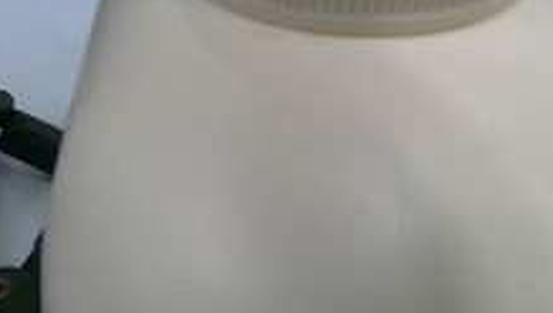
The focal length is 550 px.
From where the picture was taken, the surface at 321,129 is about 6.2cm away.
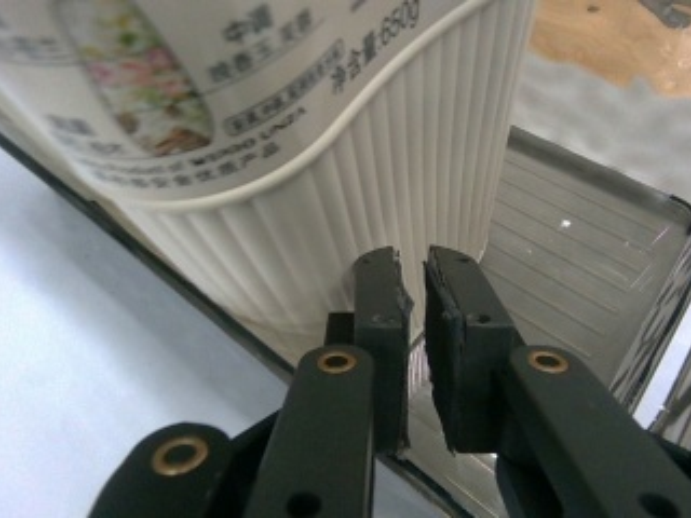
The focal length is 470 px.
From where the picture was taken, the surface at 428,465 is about 15.1cm away.
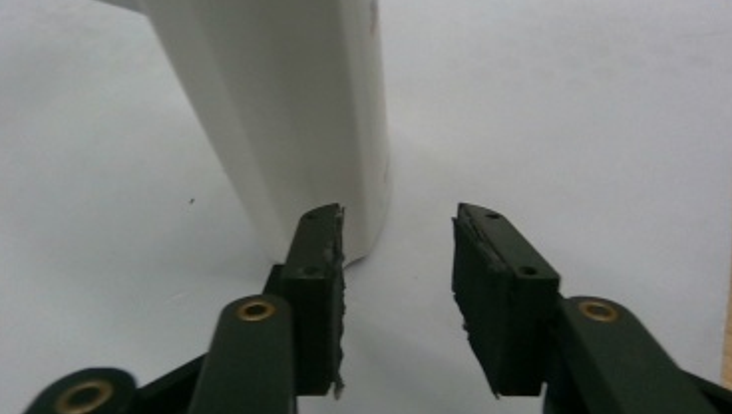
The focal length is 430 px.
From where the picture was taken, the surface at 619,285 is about 15.7cm away.
